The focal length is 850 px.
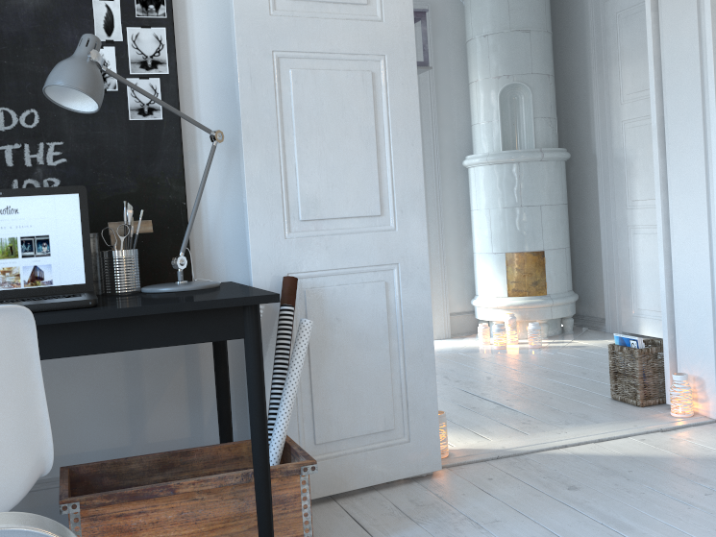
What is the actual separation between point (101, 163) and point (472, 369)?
2983mm

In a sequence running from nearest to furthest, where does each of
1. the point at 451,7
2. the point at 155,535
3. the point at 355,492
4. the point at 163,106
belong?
1. the point at 155,535
2. the point at 163,106
3. the point at 355,492
4. the point at 451,7

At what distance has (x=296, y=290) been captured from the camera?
106 inches

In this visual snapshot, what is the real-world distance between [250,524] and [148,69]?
1.43 metres

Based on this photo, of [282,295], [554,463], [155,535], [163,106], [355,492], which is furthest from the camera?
[554,463]

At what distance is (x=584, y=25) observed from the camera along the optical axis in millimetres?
6223

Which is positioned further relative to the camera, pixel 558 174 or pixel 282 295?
pixel 558 174

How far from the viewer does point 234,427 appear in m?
2.88

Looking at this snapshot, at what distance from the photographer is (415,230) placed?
117 inches

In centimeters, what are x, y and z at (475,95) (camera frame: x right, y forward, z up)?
(85, 616, 125)

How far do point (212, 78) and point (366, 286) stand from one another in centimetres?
87

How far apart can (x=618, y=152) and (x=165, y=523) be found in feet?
15.0

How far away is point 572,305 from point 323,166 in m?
3.77

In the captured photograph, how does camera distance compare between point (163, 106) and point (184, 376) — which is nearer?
point (163, 106)

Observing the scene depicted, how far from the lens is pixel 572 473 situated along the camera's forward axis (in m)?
2.99

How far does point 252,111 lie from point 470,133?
400cm

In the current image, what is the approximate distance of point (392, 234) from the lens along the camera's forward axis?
2936 millimetres

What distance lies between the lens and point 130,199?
2685 millimetres

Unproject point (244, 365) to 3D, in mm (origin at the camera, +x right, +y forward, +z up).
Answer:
(-383, 2882, -327)

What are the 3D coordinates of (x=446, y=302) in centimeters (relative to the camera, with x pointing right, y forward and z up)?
(66, 639, -25)

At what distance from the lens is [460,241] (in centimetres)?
647

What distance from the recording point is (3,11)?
2.55m

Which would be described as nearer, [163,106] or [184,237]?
[163,106]
